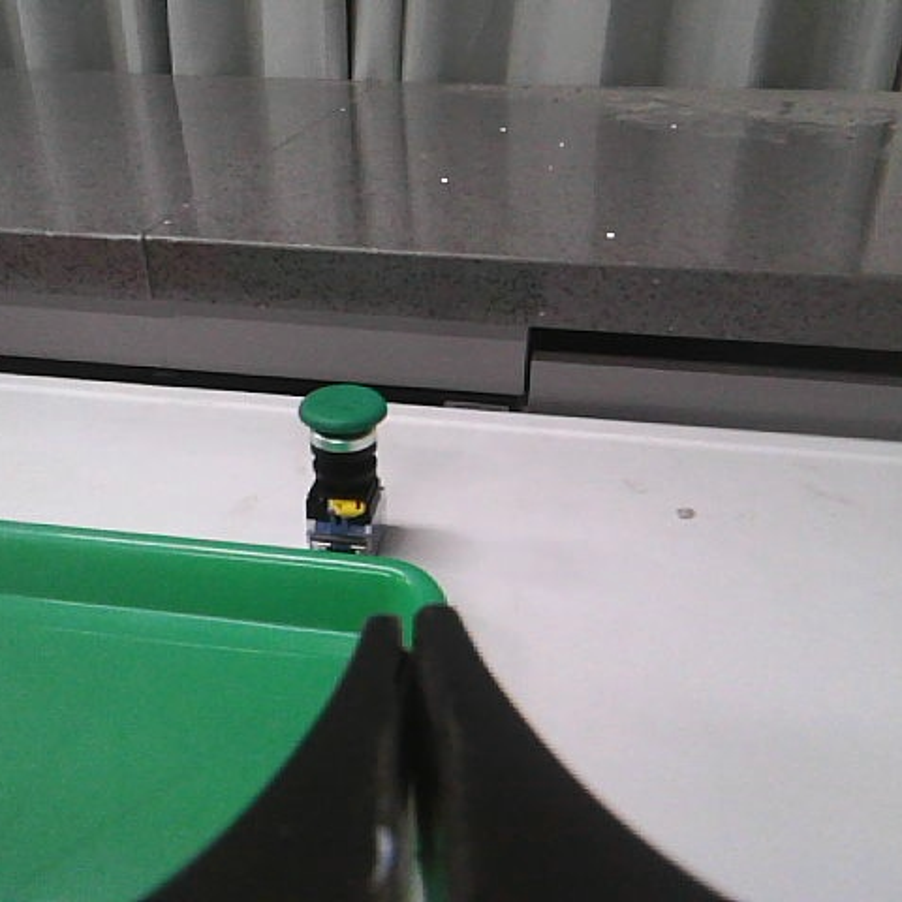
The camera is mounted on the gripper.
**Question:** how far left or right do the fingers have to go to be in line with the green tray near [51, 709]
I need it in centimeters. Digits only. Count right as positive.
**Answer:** -13.4

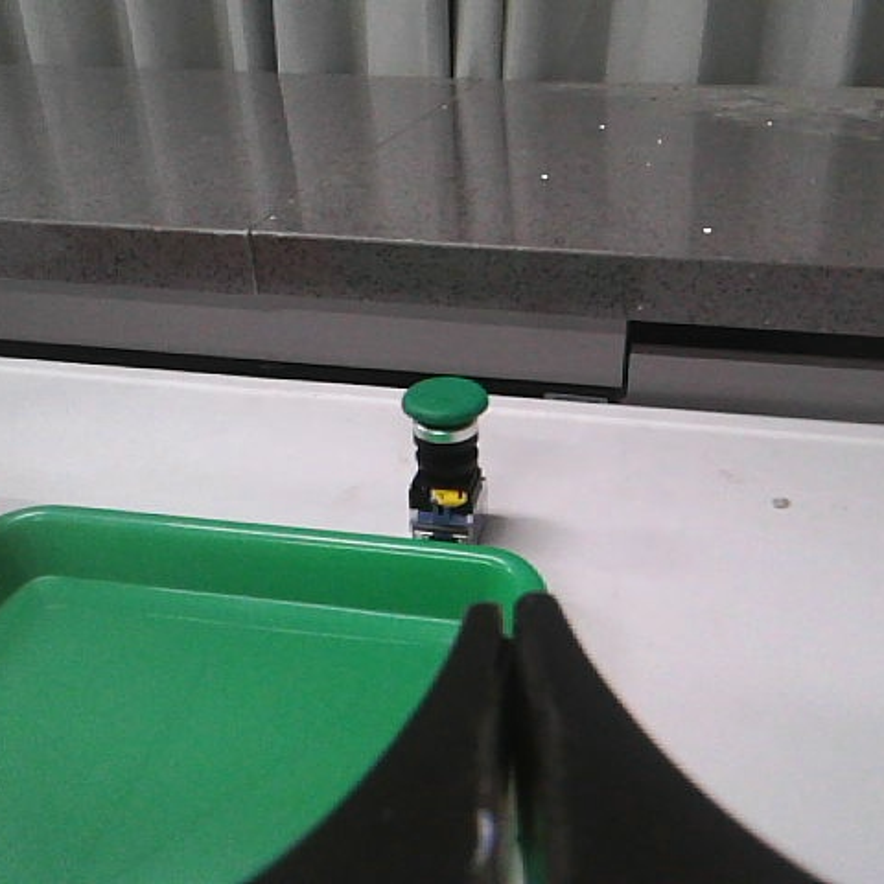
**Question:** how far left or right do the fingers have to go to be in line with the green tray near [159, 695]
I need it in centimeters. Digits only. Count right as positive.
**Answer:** -13.4

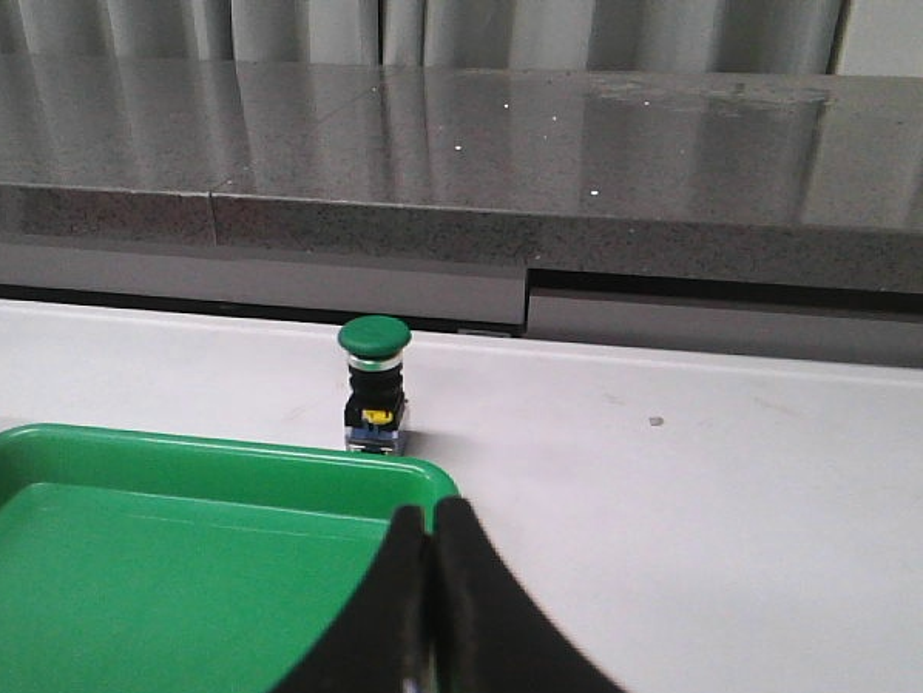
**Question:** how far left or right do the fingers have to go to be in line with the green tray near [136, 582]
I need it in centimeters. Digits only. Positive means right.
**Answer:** -13.4

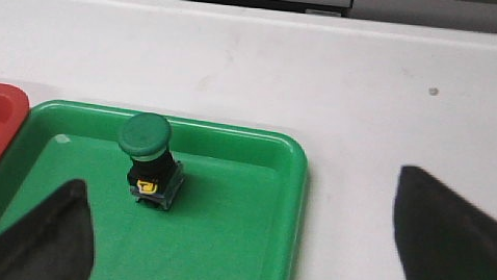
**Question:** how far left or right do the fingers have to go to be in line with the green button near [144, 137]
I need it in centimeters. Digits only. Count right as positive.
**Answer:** -7.1

